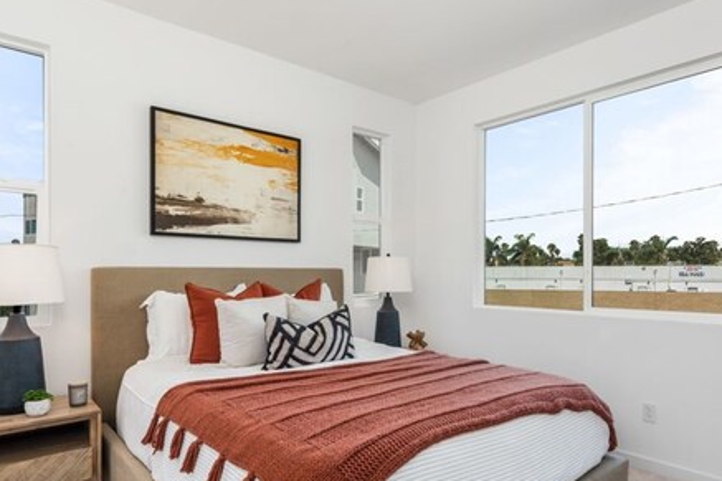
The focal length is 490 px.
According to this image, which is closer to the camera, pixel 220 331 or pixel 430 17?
pixel 220 331

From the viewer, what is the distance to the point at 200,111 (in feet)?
10.8

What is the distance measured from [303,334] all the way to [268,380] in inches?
17.9

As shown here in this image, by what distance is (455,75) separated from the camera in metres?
3.84

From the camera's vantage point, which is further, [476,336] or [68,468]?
[476,336]

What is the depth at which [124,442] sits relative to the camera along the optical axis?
236 centimetres

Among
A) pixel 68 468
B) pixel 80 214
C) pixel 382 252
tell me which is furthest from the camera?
pixel 382 252

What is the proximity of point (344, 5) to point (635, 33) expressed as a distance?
1.79m

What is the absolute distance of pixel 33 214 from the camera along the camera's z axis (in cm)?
274

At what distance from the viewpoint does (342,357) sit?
2617 mm

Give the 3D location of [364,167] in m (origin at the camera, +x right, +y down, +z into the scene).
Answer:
(0.04, -0.62, 4.24)

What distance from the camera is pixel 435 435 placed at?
4.60 feet

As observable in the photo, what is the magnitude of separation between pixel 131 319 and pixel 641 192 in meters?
3.20

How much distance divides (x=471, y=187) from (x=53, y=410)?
10.2ft

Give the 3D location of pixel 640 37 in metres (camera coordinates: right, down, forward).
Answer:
(1.72, -1.25, 2.94)

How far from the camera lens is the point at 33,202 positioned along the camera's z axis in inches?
108

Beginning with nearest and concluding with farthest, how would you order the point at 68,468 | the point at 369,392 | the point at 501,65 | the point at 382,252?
the point at 369,392, the point at 68,468, the point at 501,65, the point at 382,252

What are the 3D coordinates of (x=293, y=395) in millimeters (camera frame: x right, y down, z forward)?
(-248, 584, 1811)

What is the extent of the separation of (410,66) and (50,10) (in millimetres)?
2231

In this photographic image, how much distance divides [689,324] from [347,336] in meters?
1.95

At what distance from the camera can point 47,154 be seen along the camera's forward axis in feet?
9.09

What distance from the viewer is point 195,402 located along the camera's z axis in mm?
1810
